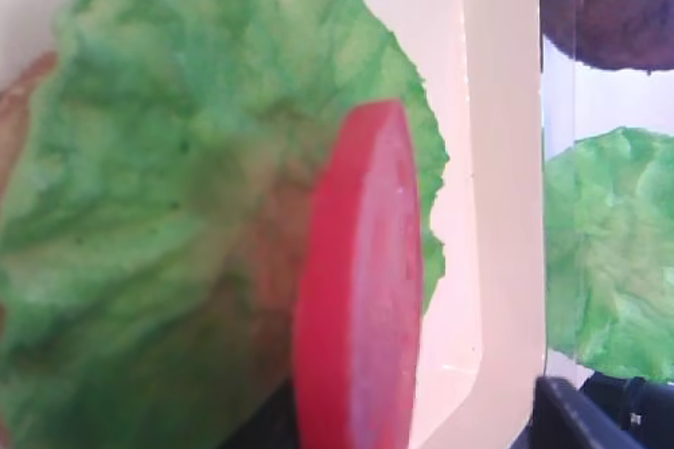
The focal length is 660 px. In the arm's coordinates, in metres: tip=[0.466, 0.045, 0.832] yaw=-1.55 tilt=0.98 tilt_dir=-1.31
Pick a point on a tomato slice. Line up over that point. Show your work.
Tomato slice: at (357, 339)
Going straight down, the gripper lands at: (290, 365)
Error right in the picture ≈ -0.030 m, ignoring height (the point only appears right of the landing spot because of the viewpoint)
Error up in the picture ≈ 0.022 m
Picture right, in the arm's axes = (cos(yaw), sin(yaw)) = (cos(-1.55), sin(-1.55)) = (0.021, -1.000)
Picture up, in the arm's axes = (-sin(yaw), cos(yaw)) = (1.000, 0.021)
Move = error right × picture right + error up × picture up = -0.030 × (0.021, -1.000) + 0.022 × (1.000, 0.021) = (0.021, 0.030) m
Target = tip + move = (0.466, 0.045) + (0.021, 0.030) = (0.487, 0.075) m
Length of the move = √(0.021² + 0.030²) = 0.037 m
Lined up before the move (within 0.02 m)? 0.037 ≥ 0.02, so no
